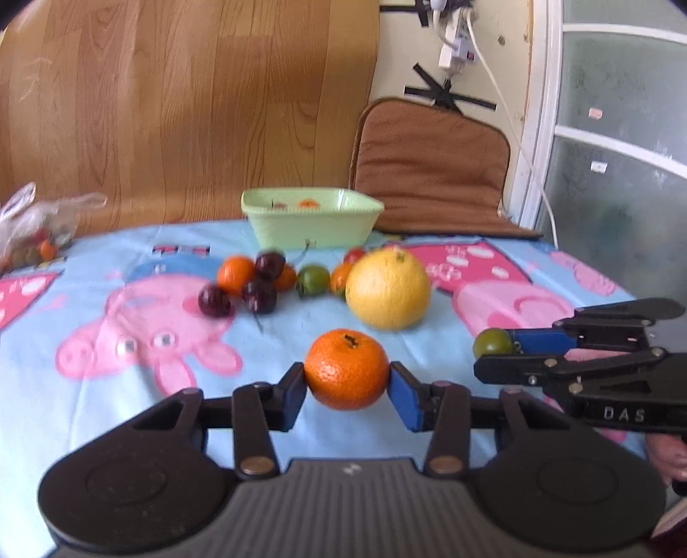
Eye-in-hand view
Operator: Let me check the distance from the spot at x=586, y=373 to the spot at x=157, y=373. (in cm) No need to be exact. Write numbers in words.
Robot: twenty-five centimetres
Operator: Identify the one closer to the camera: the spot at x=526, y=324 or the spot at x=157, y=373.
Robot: the spot at x=157, y=373
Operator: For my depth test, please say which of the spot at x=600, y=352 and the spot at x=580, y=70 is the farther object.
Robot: the spot at x=580, y=70
